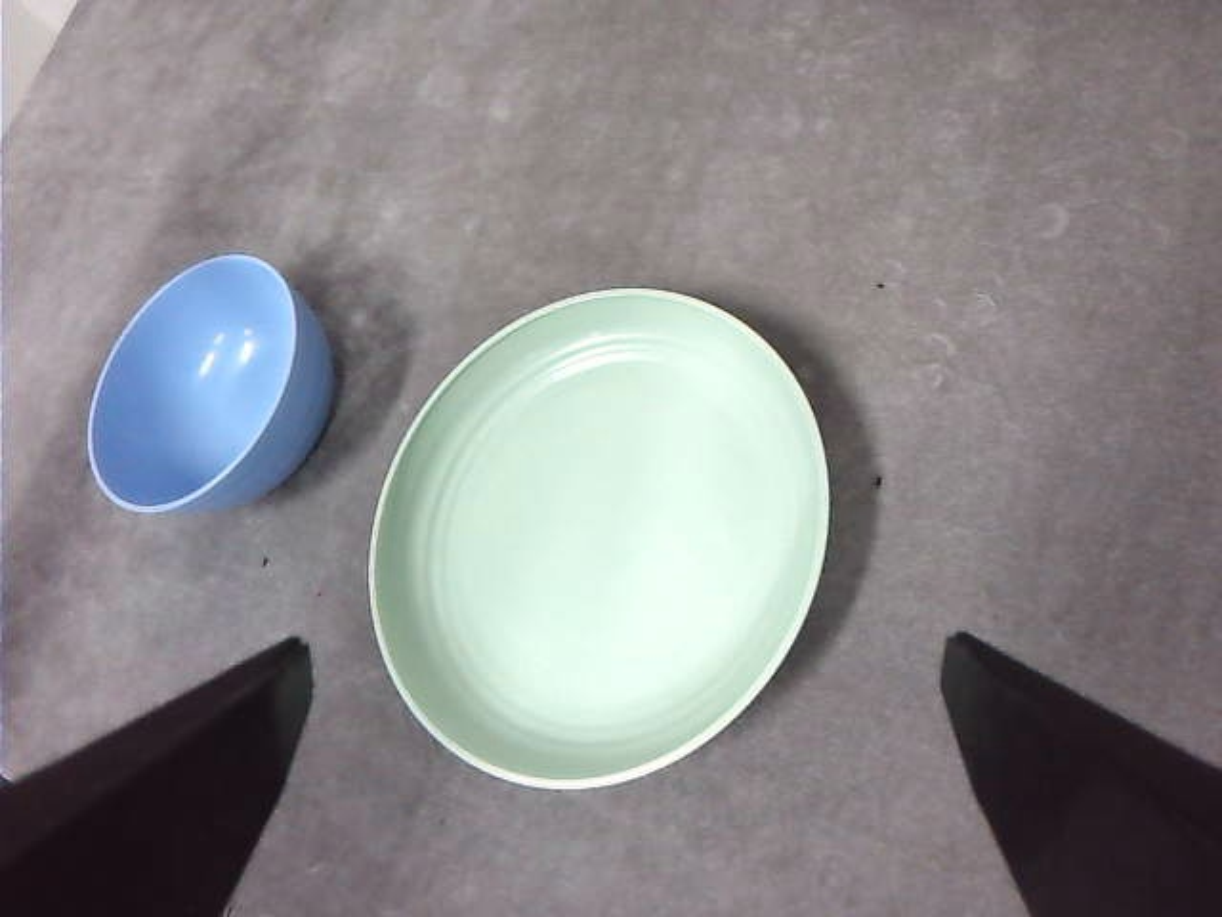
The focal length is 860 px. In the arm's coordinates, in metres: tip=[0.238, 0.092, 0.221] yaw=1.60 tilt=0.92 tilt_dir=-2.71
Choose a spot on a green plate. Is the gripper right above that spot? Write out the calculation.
Green plate: pixel (600, 526)
Where the gripper would land: (901, 783)
Error right in the image ~ -0.107 m
Error up in the image ~ 0.103 m
Image right, in the arm's axes = (cos(yaw), sin(yaw)) = (cos(1.60), sin(1.60)) = (-0.029, 1.000)
Image up, in the arm's axes = (-sin(yaw), cos(yaw)) = (-1.000, -0.029)
Move = error right * image right + error up * image up = -0.107 * (-0.029, 1.000) + 0.103 * (-1.000, -0.029) = (-0.100, -0.110) m
Goal = tip + move = (0.238, 0.092) + (-0.100, -0.110) = (0.138, -0.018) m
Length of the move = sqrt((-0.100)**2 + (-0.110)**2) = 0.149 m
Lined up (within 0.02 m)? 0.149 >= 0.02, so no
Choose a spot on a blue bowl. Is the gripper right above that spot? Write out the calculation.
Blue bowl: pixel (210, 405)
Where the gripper would land: (901, 783)
Error right in the image ~ -0.333 m
Error up in the image ~ 0.200 m
Image right, in the arm's axes = (cos(yaw), sin(yaw)) = (cos(1.60), sin(1.60)) = (-0.029, 1.000)
Image up, in the arm's axes = (-sin(yaw), cos(yaw)) = (-1.000, -0.029)
Move = error right * image right + error up * image up = -0.333 * (-0.029, 1.000) + 0.200 * (-1.000, -0.029) = (-0.190, -0.339) m
Goal = tip + move = (0.238, 0.092) + (-0.190, -0.339) = (0.048, -0.247) m
Length of the move = sqrt((-0.190)**2 + (-0.339)**2) = 0.389 m
Lined up (within 0.02 m)? 0.389 >= 0.02, so no
